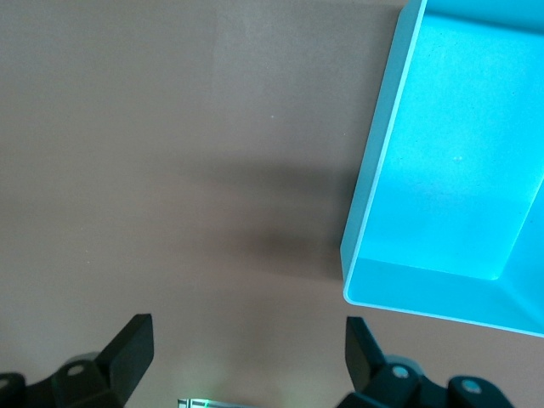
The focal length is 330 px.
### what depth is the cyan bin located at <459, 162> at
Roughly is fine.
The depth of the cyan bin located at <459, 162> is 40 cm.

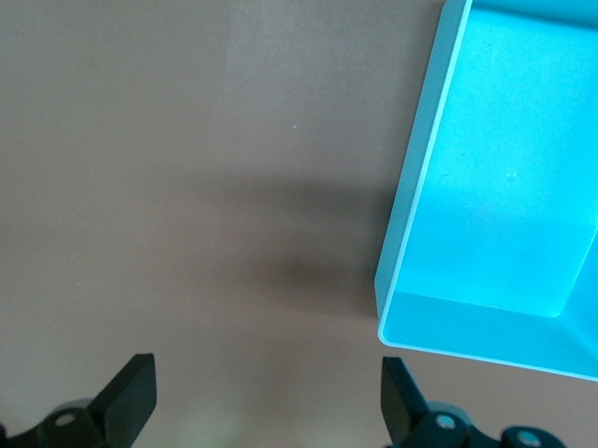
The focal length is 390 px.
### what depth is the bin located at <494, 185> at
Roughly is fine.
The depth of the bin located at <494, 185> is 40 cm.

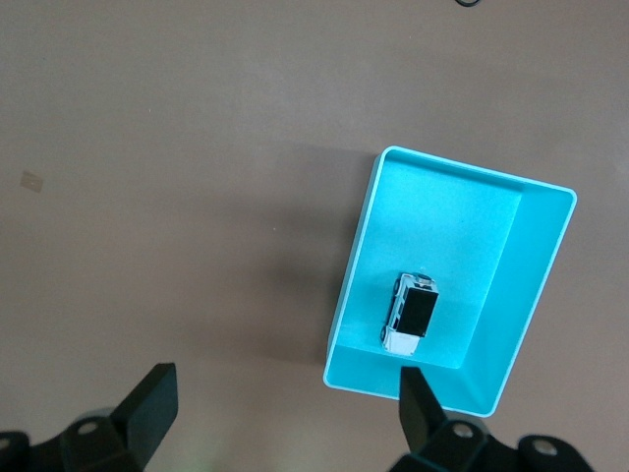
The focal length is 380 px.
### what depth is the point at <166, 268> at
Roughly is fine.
The depth of the point at <166, 268> is 57 cm.

